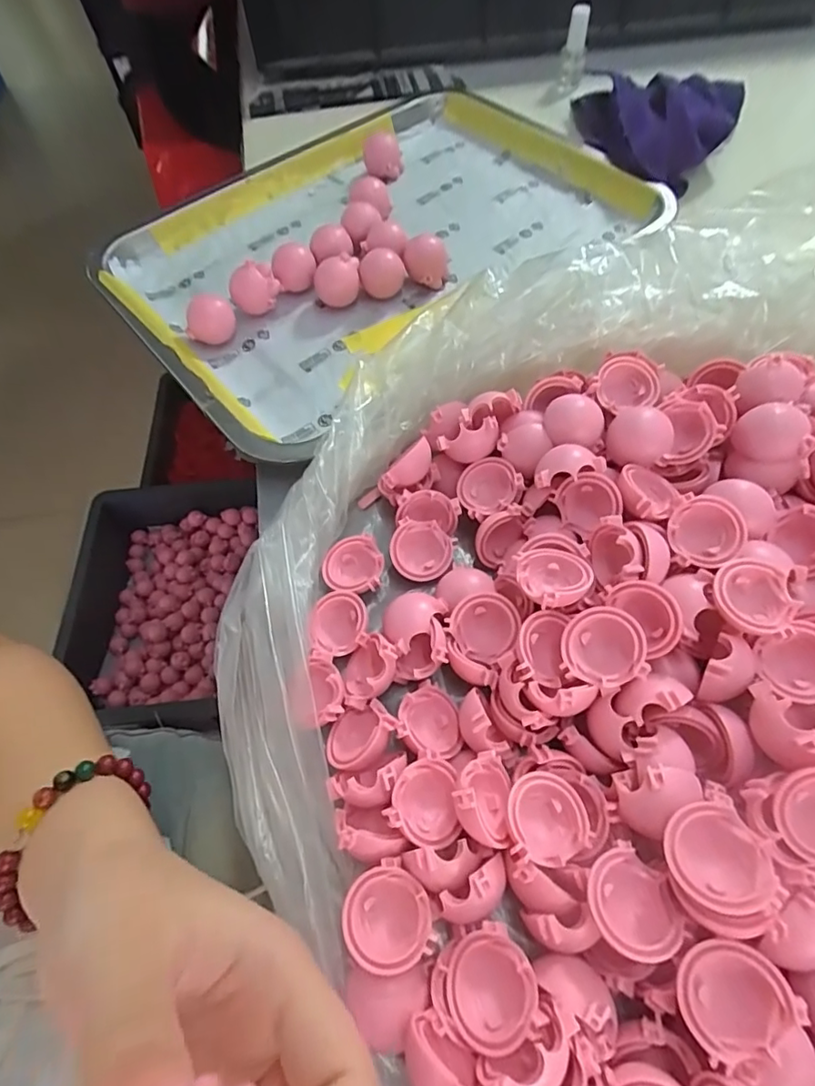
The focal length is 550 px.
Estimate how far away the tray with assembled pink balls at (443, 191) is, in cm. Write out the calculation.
Edges: (183, 390), (567, 136)
Physical span ≈ 32.8 cm
Span in pixels = √((567 - 183)² + (390 - 136)²) = 460 px
Depth = focal length × physical span / span in pixels = 550 × 32.8 / 460 = 39.2 cm
